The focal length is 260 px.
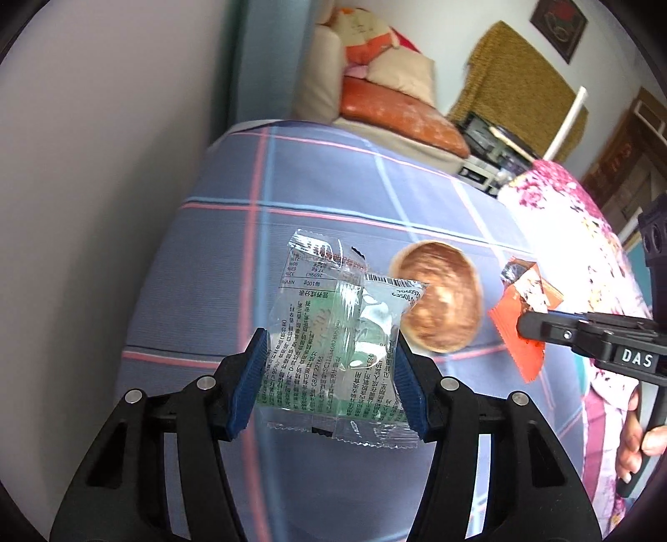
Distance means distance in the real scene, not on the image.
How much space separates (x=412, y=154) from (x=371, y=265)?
0.907 m

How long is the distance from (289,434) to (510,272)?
0.191 meters

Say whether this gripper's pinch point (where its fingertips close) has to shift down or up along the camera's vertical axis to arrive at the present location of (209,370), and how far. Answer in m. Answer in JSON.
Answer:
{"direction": "down", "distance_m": 0.033}

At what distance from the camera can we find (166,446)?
0.372 ft

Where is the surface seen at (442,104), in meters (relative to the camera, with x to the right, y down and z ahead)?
(0.744, -1.068, 1.262)

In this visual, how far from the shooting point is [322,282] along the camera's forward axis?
0.369 ft

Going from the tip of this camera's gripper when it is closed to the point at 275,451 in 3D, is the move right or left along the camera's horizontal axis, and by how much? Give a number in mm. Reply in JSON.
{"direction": "left", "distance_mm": 32}

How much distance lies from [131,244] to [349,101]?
875 mm

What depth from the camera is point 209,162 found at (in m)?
0.270

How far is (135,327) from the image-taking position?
5.91 inches

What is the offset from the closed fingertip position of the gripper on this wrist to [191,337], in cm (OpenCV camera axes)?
(-9.6, 1.3, 3.1)

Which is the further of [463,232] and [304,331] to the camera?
[463,232]

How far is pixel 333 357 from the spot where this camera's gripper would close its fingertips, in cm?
3.2

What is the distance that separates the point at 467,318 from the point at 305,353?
183 mm

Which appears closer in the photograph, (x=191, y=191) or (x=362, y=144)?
(x=191, y=191)

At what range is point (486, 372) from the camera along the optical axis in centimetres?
21.0

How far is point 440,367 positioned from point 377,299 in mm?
147

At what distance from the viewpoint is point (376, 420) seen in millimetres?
101

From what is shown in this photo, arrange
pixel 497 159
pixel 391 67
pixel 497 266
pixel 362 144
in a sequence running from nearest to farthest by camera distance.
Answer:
pixel 497 266 < pixel 362 144 < pixel 391 67 < pixel 497 159

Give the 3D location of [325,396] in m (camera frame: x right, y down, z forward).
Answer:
(0.000, 0.051, 0.097)

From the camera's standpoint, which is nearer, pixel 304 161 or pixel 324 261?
pixel 324 261

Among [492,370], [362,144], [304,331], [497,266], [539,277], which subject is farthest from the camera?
[362,144]

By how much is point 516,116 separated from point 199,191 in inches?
77.83

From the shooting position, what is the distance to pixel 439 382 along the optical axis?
0.075 m

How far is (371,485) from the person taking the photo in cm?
13.2

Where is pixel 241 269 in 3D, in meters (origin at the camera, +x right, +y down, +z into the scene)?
(-0.070, -0.002, 0.203)

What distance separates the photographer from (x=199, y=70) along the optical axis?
0.338m
